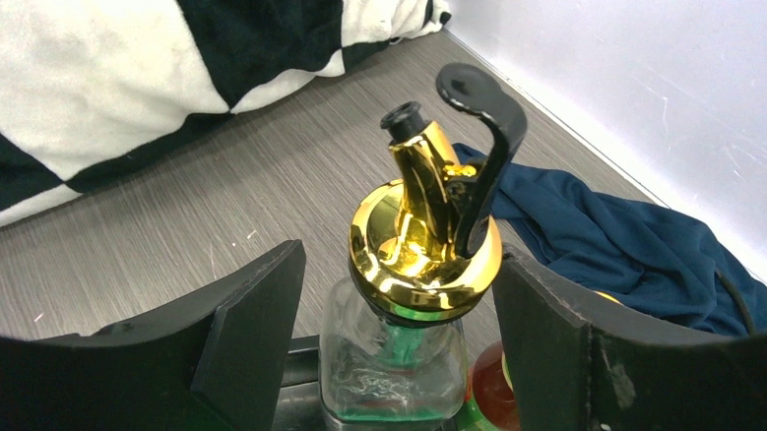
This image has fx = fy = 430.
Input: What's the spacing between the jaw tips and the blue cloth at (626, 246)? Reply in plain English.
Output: The straight-line distance between the gripper tips and the blue cloth at (626, 246) is 29.7 cm.
